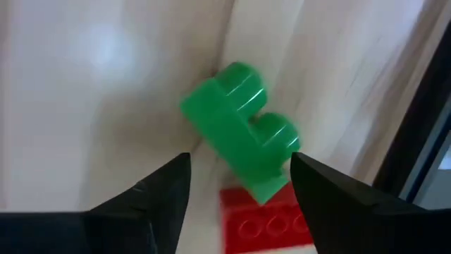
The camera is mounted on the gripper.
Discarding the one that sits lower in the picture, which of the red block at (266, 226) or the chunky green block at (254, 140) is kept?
The chunky green block.
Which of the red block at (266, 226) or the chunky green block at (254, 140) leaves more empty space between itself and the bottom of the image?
The chunky green block.
